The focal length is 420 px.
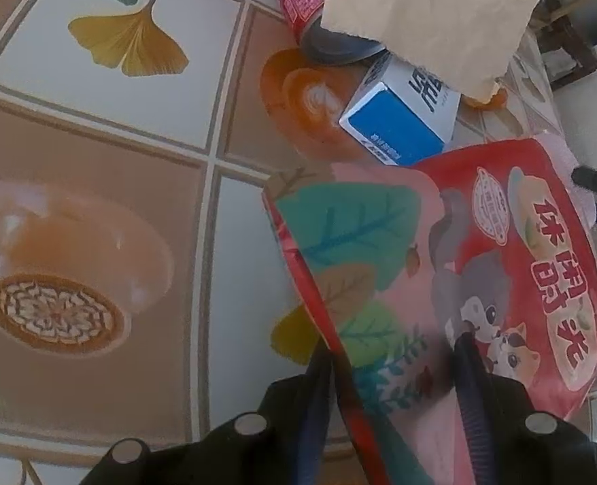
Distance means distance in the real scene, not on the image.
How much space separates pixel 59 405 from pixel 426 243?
116mm

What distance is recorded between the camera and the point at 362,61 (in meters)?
0.221

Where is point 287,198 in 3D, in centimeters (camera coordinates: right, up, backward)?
(-0.3, 1.1, -10.3)

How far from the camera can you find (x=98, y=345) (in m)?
0.108

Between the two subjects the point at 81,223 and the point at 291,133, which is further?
the point at 291,133

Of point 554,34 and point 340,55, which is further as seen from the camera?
point 554,34

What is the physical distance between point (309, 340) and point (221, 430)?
0.236 ft

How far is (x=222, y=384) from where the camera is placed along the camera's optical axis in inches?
4.90

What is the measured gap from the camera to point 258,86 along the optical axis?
0.174 meters

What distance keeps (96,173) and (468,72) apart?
0.603ft

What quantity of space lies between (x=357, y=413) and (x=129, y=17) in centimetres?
16.7

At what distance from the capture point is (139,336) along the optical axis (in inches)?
4.57

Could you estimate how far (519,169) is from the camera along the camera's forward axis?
169mm

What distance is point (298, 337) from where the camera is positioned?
5.72 inches

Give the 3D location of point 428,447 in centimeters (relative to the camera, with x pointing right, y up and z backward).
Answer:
(3.3, -5.7, -10.1)

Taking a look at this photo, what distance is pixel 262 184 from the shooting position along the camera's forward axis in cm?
15.8

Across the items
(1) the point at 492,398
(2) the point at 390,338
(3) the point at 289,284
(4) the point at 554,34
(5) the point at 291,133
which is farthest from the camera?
(4) the point at 554,34

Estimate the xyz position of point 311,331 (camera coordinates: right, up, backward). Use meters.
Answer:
(0.004, -0.032, -0.148)

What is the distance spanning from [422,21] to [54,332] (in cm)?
18.2

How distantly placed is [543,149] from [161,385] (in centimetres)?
21.2

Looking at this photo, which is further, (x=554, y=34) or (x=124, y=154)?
(x=554, y=34)

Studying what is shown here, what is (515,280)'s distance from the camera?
14.0 centimetres

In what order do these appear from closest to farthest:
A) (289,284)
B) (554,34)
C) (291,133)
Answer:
(289,284) → (291,133) → (554,34)
